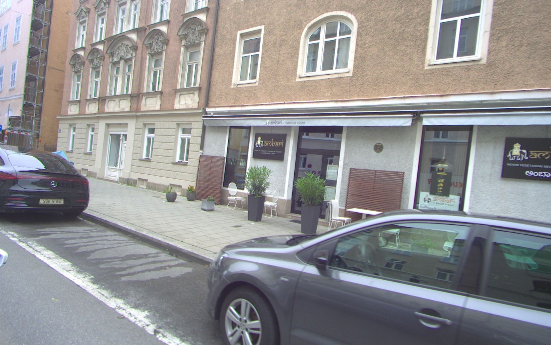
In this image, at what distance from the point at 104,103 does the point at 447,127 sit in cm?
1787

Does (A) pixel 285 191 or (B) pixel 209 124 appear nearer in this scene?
(A) pixel 285 191

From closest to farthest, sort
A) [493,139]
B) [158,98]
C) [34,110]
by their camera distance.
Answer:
[493,139]
[158,98]
[34,110]

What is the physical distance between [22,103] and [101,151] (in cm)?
1028

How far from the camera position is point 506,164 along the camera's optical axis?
21.9 feet

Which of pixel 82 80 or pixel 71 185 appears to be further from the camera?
pixel 82 80

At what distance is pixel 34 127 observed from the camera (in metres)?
21.9

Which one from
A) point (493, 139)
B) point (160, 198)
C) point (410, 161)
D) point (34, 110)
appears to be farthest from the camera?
point (34, 110)

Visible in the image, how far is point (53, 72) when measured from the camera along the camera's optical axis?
22914 mm

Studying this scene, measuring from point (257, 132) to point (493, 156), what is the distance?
7.20m

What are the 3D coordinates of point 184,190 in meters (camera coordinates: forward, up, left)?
(12.69, -0.79, 4.05)

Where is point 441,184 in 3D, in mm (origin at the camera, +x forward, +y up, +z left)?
(7391, -295, -4297)

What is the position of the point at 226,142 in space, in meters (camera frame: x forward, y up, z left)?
(11.69, 1.15, 1.98)

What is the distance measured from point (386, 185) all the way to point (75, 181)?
7.74m

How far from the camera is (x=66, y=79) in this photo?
2069 cm

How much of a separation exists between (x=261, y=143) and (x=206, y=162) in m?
2.73

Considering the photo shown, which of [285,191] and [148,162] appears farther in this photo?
[148,162]

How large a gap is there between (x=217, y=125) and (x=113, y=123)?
8.55 metres

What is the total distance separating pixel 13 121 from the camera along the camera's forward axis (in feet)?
73.6

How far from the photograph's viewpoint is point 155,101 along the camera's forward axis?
14.5 m

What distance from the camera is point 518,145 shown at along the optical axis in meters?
6.63

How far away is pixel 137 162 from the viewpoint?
15.0 metres

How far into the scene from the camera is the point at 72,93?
65.5 feet
